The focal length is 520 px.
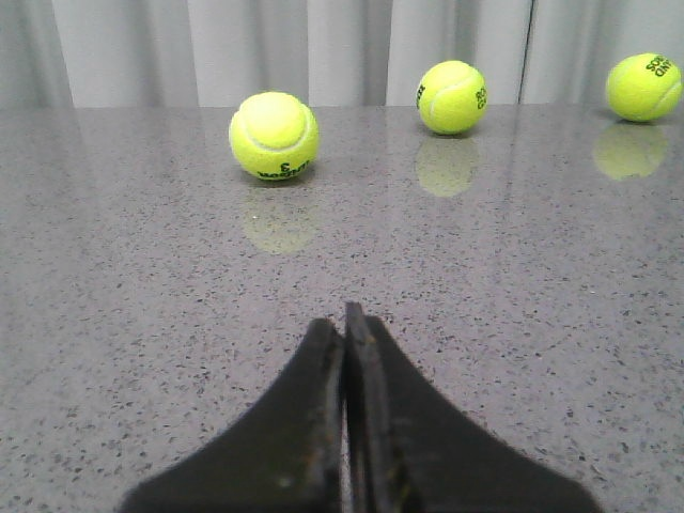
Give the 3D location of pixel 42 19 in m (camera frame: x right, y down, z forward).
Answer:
(-0.342, -0.242, 0.601)

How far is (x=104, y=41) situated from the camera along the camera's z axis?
1.983 feet

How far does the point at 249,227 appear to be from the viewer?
33.3 cm

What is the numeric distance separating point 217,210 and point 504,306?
0.662 feet

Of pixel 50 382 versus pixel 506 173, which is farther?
pixel 506 173

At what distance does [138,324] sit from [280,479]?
202mm

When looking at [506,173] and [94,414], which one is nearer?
[94,414]

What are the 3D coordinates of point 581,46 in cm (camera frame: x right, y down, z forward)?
(27.4, -21.4, 60.7)

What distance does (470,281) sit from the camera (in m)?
0.270

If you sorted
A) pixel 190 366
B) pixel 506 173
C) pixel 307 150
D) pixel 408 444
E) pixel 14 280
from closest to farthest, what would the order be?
1. pixel 408 444
2. pixel 190 366
3. pixel 14 280
4. pixel 307 150
5. pixel 506 173

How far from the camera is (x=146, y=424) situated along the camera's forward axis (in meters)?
0.190

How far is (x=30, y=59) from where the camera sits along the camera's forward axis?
62.8 cm

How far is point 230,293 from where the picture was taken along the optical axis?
0.266m

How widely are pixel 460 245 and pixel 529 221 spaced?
0.059 metres

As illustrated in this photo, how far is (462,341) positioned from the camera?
0.745 feet

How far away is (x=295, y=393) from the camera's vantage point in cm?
8.5

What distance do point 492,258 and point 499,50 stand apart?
389 mm

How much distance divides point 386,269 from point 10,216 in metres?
0.261

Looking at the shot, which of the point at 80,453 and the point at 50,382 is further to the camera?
the point at 50,382

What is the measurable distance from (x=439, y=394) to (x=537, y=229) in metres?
0.261

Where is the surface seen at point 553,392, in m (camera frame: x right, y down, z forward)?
(0.079, 0.060, 0.199)

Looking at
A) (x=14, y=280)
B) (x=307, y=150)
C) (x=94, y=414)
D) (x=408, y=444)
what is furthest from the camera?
(x=307, y=150)

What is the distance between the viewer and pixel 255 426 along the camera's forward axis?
75mm
